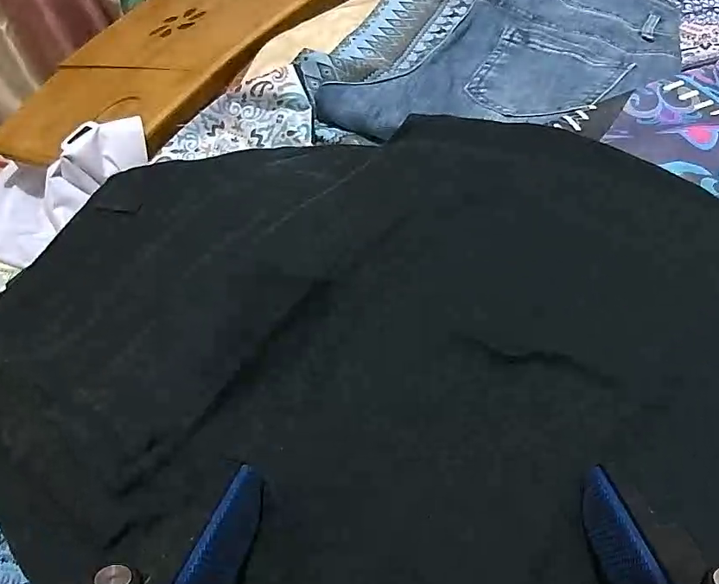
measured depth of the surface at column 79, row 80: 0.590 metres
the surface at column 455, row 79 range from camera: 0.394 metres
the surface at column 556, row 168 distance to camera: 0.179 metres
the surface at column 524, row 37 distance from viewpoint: 0.414 metres
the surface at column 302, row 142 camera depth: 0.363 metres
